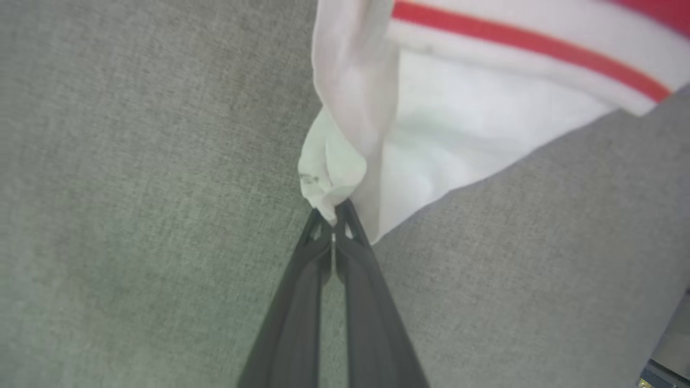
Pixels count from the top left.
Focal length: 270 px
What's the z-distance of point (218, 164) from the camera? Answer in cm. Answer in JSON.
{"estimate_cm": 9.5}

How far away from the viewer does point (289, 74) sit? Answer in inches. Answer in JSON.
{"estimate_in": 3.7}

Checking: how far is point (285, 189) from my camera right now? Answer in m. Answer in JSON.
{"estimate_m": 0.098}

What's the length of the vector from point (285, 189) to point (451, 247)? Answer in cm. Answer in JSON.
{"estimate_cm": 6.9}

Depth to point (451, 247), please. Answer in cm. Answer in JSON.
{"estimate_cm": 10.5}

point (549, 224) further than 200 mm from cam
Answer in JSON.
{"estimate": false}

